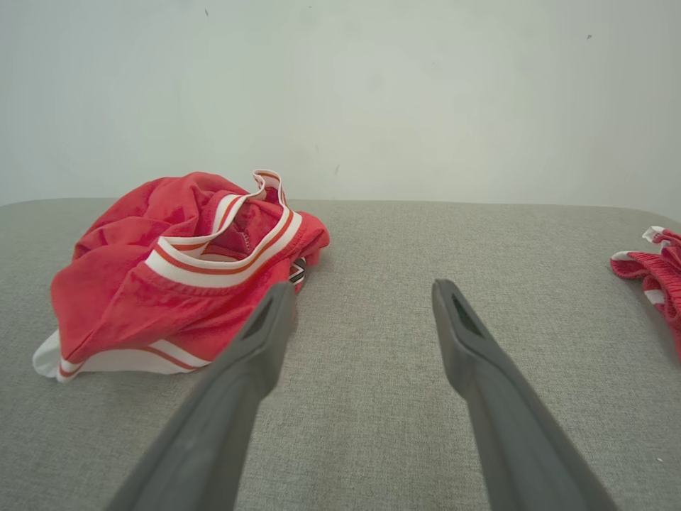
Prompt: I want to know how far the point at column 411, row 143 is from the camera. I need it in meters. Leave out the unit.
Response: 0.601

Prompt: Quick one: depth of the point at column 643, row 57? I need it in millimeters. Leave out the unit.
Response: 471

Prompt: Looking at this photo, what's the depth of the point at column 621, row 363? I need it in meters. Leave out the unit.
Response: 0.201

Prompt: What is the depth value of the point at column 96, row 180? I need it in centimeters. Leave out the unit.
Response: 75.9

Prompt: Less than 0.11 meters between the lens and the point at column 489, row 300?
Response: No.

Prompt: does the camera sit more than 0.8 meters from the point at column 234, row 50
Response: No.

